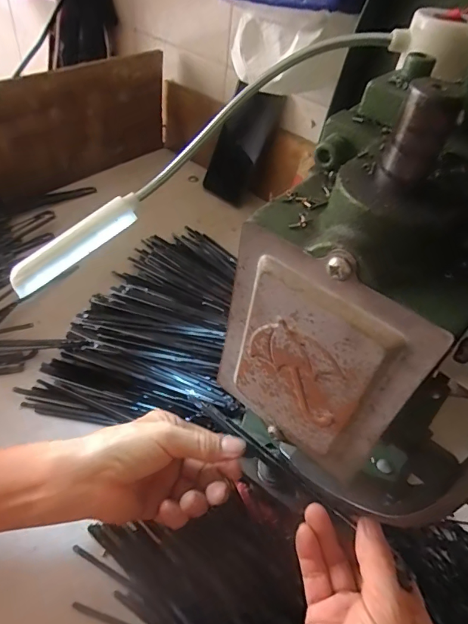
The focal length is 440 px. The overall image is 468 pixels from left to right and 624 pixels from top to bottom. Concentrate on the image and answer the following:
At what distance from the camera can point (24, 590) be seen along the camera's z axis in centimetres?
30.2

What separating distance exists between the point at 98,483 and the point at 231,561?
12.6 centimetres

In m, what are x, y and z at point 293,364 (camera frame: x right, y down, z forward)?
(0.027, 0.024, 0.201)

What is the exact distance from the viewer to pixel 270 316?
0.20 m

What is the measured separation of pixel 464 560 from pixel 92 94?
707mm

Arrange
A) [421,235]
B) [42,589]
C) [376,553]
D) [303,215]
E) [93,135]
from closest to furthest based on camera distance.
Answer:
[421,235] → [303,215] → [376,553] → [42,589] → [93,135]

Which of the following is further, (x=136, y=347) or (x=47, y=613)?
(x=136, y=347)

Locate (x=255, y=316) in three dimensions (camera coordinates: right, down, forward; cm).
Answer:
(1.0, 0.2, 20.3)

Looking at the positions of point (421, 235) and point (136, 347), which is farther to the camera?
point (136, 347)

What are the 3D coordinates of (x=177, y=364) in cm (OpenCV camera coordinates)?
(-5.5, 5.1, 42.6)

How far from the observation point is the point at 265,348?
210 mm

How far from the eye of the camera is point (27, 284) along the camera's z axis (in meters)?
0.25

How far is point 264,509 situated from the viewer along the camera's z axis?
14.04 inches

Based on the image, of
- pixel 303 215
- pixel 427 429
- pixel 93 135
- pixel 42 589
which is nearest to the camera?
pixel 303 215

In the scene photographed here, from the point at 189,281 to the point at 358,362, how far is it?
36.3cm

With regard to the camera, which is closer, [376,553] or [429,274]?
[429,274]

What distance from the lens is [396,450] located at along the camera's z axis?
0.778 ft

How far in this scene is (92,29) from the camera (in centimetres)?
72.9

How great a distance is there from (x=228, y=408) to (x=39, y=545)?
0.601 feet

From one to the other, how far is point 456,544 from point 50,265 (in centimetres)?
37.3

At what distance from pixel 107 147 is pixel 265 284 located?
0.61 meters

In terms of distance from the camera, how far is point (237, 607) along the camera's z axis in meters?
0.30

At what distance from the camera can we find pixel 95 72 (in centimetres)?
63.1
